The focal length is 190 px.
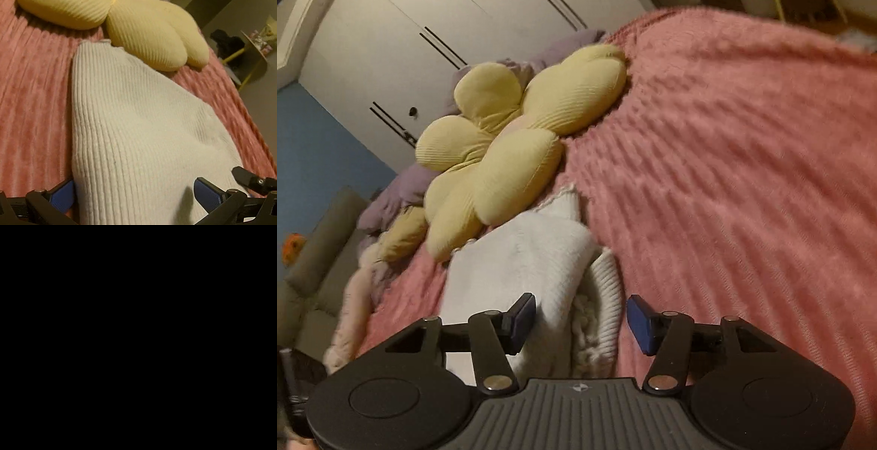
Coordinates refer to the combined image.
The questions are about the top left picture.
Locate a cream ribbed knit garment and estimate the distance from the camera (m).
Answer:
(135,127), 0.161 m

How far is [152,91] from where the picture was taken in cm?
21.5

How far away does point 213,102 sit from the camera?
1.182ft

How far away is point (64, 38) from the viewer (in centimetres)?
23.1

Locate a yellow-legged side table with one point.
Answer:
[253, 55]

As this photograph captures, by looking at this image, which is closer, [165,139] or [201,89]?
[165,139]

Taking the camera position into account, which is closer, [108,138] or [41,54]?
[108,138]

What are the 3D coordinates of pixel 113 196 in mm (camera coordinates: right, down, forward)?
(-15, 50, 110)

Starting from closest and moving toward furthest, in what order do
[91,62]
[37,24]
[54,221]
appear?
[54,221] → [91,62] → [37,24]

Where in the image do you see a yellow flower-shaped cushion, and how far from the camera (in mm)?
(115, 13), 283 mm

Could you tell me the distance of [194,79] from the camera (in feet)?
1.246

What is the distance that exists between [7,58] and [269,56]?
7.489 feet

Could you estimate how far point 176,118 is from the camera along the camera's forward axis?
207mm

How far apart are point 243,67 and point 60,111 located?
88.41 inches

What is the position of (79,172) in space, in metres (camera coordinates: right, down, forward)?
(-0.039, 0.038, 0.119)

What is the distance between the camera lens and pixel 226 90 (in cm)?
48.3

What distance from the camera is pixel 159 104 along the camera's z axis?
0.207 m

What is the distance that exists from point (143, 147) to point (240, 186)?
4.97 inches

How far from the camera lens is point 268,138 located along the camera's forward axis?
60.13 inches

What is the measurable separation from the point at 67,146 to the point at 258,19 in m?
2.671
